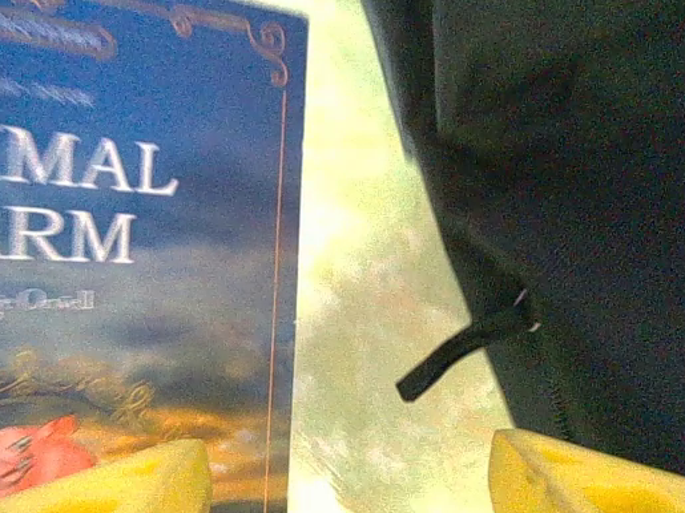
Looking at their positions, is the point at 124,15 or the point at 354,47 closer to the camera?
the point at 124,15

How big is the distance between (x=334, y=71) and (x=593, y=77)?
13.9cm

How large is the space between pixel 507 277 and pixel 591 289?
0.037 metres

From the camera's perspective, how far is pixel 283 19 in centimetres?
15.0

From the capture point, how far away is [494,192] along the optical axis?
16.2 centimetres

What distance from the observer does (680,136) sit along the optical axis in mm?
144

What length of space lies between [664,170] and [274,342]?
0.120 meters

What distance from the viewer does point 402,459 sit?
0.703ft

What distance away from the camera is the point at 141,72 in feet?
0.438

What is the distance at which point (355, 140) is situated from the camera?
0.246m

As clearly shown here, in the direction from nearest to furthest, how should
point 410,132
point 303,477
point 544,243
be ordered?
1. point 544,243
2. point 410,132
3. point 303,477

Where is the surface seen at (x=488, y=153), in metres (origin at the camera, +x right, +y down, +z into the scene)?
(0.046, -0.032, 0.163)

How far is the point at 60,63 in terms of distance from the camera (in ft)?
0.413

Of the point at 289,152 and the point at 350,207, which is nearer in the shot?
the point at 289,152

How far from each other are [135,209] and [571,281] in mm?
118

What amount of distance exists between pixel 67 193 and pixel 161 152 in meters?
0.026

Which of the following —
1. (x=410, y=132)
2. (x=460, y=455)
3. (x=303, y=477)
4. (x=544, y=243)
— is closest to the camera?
(x=544, y=243)

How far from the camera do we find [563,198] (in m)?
0.151

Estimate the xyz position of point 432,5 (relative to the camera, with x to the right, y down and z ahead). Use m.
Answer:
(0.028, -0.077, 0.158)

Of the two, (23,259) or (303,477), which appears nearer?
(23,259)

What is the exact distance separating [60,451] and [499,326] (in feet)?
0.430

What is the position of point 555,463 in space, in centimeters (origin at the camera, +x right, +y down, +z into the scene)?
(3.2, 3.1, 7.7)

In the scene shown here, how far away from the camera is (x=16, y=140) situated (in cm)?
12.3
